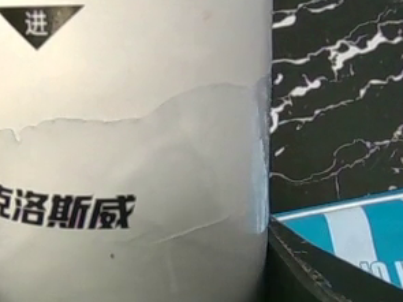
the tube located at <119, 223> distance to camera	0.08 m
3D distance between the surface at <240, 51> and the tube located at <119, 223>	0.03 m
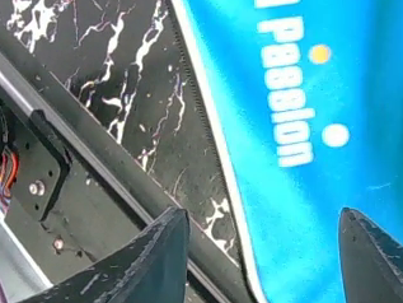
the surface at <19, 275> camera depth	0.52 m
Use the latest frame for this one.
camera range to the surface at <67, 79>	0.46 m
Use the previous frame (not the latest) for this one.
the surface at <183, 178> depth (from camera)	0.08 m
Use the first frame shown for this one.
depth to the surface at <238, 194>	0.09 m
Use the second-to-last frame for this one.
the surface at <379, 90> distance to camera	0.46 m
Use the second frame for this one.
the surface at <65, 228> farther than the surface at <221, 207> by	0.11 m
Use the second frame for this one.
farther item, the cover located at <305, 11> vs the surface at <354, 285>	the cover located at <305, 11>
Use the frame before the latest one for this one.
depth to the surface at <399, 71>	0.47 m
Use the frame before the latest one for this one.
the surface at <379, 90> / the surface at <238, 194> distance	0.40 m
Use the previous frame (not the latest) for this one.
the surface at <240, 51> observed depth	0.08 m
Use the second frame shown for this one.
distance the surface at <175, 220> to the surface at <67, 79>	0.35 m
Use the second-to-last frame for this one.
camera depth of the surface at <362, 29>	0.49 m
